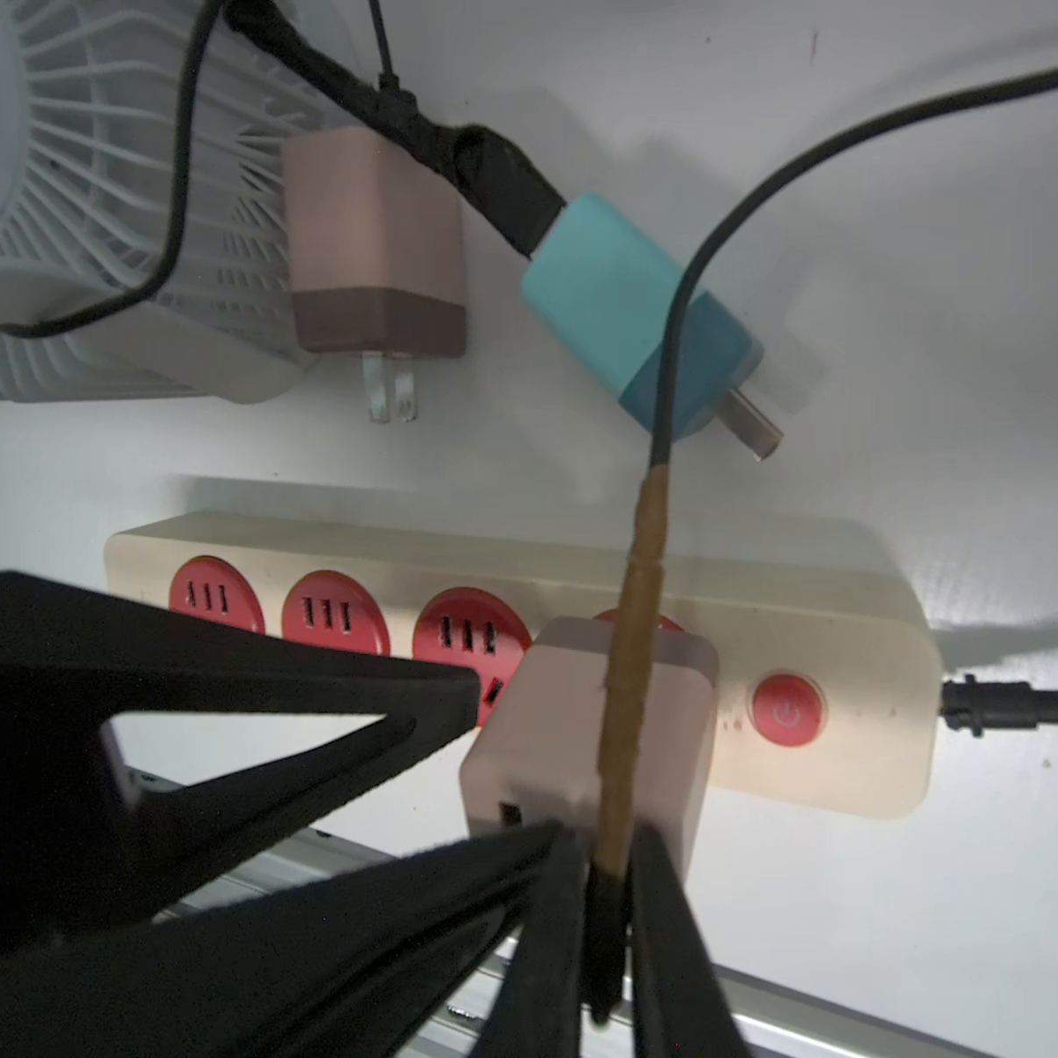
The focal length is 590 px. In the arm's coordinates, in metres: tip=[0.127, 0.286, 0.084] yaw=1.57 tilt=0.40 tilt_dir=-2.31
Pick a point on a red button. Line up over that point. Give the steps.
Red button: pixel (786, 711)
Spot straight below the gripper: (609, 859)
Gap right in the image ≈ 0.026 m
Gap up in the image ≈ 0.002 m
Image right, in the arm's axes = (cos(yaw), sin(yaw)) = (cos(1.57), sin(1.57)) = (0.001, 1.000)
Image up, in the arm's axes = (-sin(yaw), cos(yaw)) = (-1.000, 0.001)
Move = gap right × image right + gap up × image up = 0.026 × (0.001, 1.000) + 0.002 × (-1.000, 0.001) = (-0.002, 0.026) m
Target = tip + move = (0.127, 0.286) + (-0.002, 0.026) = (0.125, 0.312) m
Distance to move = √((-0.002)² + 0.026²) = 0.026 m
Lined up already (within 0.02 m)? 0.026 ≥ 0.02, so no
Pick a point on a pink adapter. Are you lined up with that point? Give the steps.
Pink adapter: pixel (550, 733)
Spot straight below the gripper: (609, 859)
Gap right in the image ≈ -0.014 m
Gap up in the image ≈ 0.013 m
Image right, in the arm's axes = (cos(yaw), sin(yaw)) = (cos(1.57), sin(1.57)) = (0.001, 1.000)
Image up, in the arm's axes = (-sin(yaw), cos(yaw)) = (-1.000, 0.001)
Move = gap right × image right + gap up × image up = -0.014 × (0.001, 1.000) + 0.013 × (-1.000, 0.001) = (-0.013, -0.014) m
Target = tip + move = (0.127, 0.286) + (-0.013, -0.014) = (0.114, 0.272) m
Distance to move = √((-0.013)² + (-0.014)²) = 0.019 m
Lined up (within 0.02 m)? 0.019 < 0.02, so yes
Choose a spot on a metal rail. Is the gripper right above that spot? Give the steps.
Metal rail: pixel (827, 1021)
Spot straight below the gripper: (609, 859)
Gap right in the image ≈ 0.045 m
Gap up in the image ≈ -0.110 m
Image right, in the arm's axes = (cos(yaw), sin(yaw)) = (cos(1.57), sin(1.57)) = (0.001, 1.000)
Image up, in the arm's axes = (-sin(yaw), cos(yaw)) = (-1.000, 0.001)
Move = gap right × image right + gap up × image up = 0.045 × (0.001, 1.000) + (-0.110) × (-1.000, 0.001) = (0.110, 0.045) m
Target = tip + move = (0.127, 0.286) + (0.110, 0.045) = (0.237, 0.331) m
Distance to move = √(0.110² + 0.045²) = 0.119 m
Lined up (within 0.02 m)? 0.119 ≥ 0.02, so no
